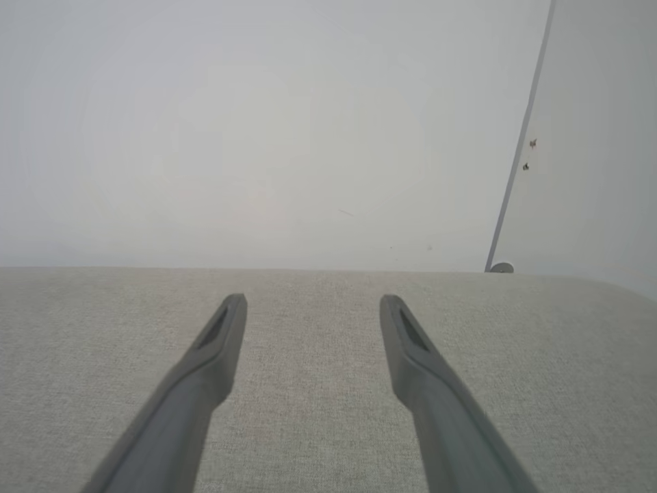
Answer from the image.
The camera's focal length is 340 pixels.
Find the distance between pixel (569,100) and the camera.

51.5cm

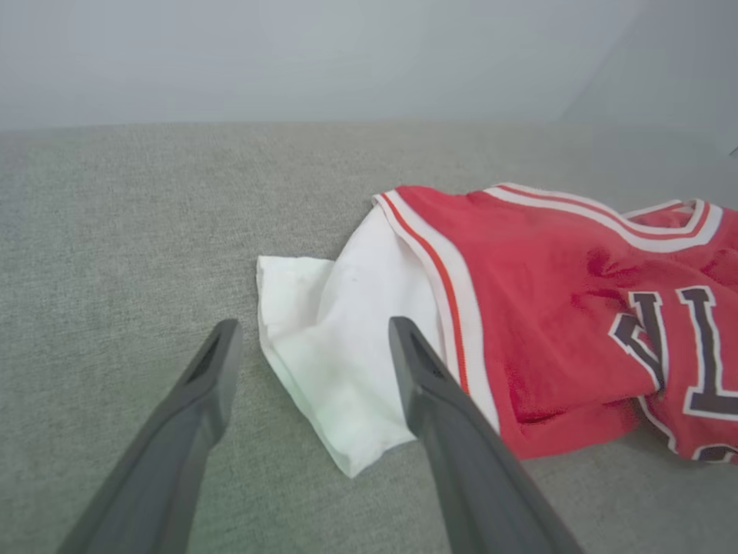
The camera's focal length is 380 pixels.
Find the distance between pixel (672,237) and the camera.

24.4cm

